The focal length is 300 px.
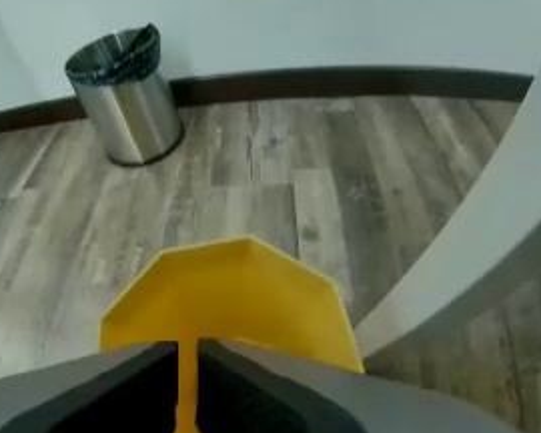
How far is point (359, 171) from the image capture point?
731mm

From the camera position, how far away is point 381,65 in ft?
2.714

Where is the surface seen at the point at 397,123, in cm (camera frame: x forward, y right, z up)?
(83.2, 36.5, 25.3)

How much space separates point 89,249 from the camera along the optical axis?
599 millimetres

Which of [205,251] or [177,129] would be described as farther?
[177,129]

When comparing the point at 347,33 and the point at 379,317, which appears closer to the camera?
the point at 379,317

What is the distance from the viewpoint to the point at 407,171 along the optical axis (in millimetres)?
734

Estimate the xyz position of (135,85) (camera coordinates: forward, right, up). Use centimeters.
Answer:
(57.6, -28.7, 29.0)

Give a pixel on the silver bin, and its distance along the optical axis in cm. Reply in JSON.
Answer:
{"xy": [125, 95], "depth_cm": 58.1}

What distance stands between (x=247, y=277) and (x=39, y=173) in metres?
0.805

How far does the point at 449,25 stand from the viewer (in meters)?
0.726

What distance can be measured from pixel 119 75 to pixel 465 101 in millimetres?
1019

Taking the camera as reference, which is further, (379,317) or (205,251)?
(379,317)

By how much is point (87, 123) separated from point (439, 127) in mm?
1102

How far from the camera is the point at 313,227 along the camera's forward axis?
2.117ft

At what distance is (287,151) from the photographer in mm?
769

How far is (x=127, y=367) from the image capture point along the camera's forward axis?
79 millimetres

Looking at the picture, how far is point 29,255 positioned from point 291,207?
2.102 feet
